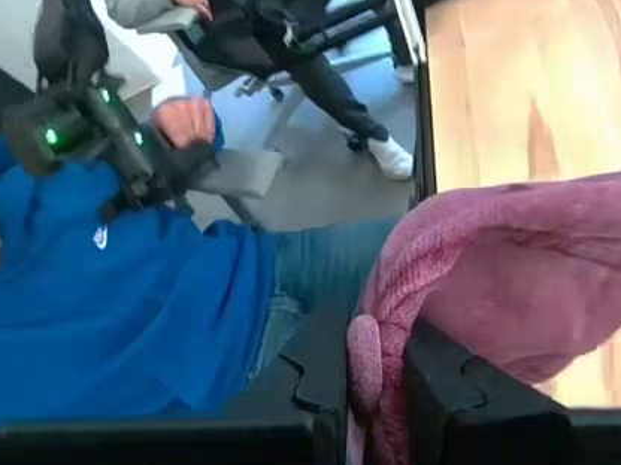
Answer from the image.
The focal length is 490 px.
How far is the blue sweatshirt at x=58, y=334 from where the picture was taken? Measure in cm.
63.6
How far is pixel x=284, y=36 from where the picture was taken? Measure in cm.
82.4
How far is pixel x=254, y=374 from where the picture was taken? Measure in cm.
77.0
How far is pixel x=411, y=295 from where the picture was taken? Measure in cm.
8.8
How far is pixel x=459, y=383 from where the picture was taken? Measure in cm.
6.5
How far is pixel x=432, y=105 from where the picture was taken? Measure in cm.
63.8
